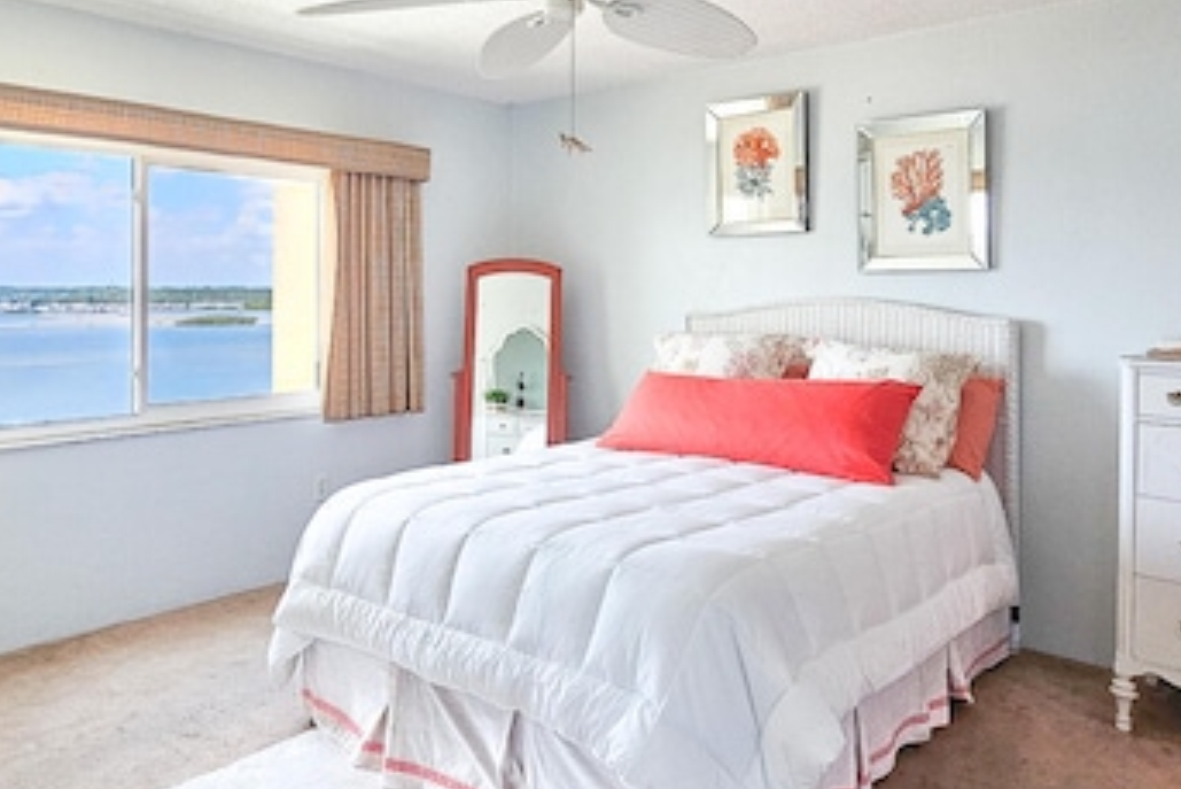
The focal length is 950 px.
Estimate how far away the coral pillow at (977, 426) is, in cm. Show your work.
Endpoints: (987, 374), (967, 476)
Actual size ≈ 36.7 cm
Size in pixels = √((987 - 967)² + (476 - 374)²) = 104 px
Depth = focal length × actual size / size in pixels = 950 × 36.7 / 104 = 335.2 cm
